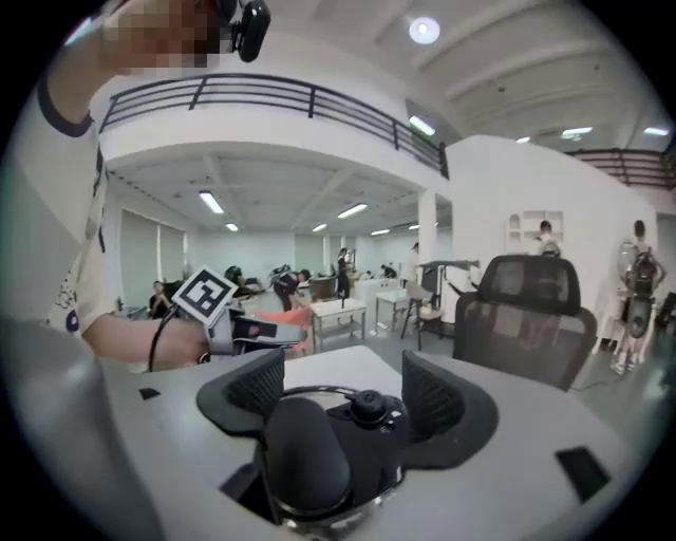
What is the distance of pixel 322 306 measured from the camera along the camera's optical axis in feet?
7.15

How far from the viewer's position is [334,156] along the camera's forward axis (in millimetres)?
1720

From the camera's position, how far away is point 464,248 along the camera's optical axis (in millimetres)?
2826

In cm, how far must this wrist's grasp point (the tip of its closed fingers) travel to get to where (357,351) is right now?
61.8

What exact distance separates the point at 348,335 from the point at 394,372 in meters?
2.09

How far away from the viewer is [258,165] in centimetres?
209.1

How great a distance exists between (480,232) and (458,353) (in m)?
3.14

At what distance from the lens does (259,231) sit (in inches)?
208.50

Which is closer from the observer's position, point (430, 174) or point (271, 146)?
point (271, 146)

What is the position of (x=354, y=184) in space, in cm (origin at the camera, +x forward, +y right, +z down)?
(307.5, 23.9, -183.8)

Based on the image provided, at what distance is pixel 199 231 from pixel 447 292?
7097mm

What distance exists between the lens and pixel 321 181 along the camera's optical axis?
9.267 ft

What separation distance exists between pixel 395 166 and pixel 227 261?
18.859 feet

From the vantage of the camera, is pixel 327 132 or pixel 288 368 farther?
pixel 327 132

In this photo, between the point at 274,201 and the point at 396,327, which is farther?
the point at 274,201

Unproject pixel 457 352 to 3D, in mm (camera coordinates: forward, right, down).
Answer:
(511, 453, 315)

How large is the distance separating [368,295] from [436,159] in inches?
167.73

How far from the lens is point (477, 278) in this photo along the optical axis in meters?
2.34

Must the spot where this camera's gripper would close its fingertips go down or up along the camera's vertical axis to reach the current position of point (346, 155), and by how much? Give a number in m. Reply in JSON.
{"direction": "up", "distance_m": 1.540}

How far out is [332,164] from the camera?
1.89 metres

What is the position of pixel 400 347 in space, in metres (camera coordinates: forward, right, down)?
(1.972, 0.781, 1.007)

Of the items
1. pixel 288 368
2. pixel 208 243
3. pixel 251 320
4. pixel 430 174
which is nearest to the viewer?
pixel 251 320

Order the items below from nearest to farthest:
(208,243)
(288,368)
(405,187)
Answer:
(288,368) → (405,187) → (208,243)

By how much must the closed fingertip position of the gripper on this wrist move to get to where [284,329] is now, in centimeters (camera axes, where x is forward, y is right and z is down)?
(12.3, -8.3, 3.4)

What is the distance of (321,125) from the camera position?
156.9cm

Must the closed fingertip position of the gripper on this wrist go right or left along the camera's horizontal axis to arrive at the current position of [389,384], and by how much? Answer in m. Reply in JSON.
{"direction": "right", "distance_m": 0.154}

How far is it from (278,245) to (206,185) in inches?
140.80
